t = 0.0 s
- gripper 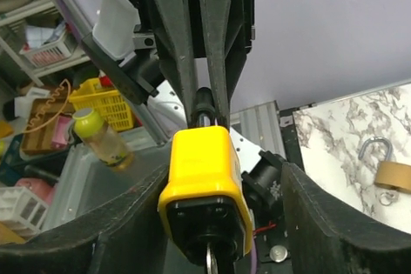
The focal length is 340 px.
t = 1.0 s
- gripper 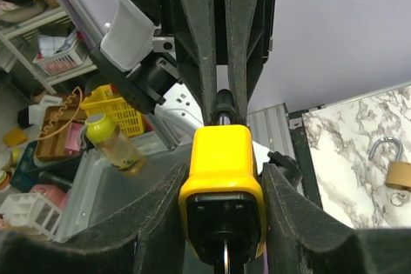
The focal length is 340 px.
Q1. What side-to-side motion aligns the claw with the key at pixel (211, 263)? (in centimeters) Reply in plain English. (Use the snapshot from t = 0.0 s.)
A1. The off-center distance of the key at pixel (211, 263) from the gripper centerline is 0.4 cm left.

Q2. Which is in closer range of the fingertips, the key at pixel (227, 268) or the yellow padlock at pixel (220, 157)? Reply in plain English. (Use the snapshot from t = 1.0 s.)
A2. Out of the key at pixel (227, 268) and the yellow padlock at pixel (220, 157), the TCP is closer to the yellow padlock.

